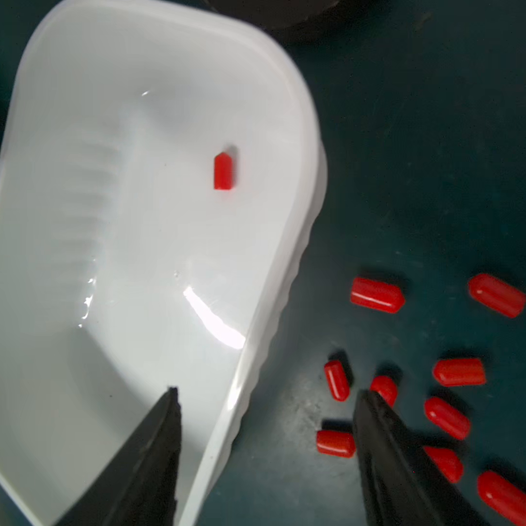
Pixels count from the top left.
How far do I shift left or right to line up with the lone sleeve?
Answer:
Left: 0.021 m.
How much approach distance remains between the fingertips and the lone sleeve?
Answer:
0.120 m.
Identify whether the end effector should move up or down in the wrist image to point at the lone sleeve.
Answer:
Up.
